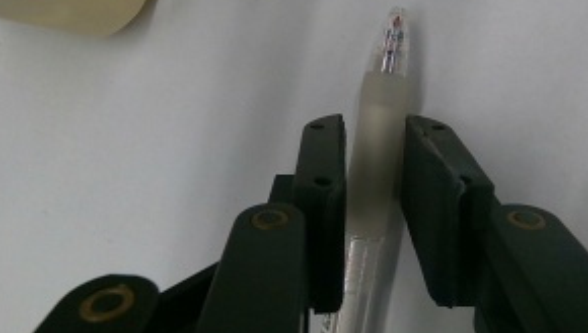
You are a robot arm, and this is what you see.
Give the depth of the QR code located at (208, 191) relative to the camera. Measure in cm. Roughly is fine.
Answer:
Can't see any QR code.
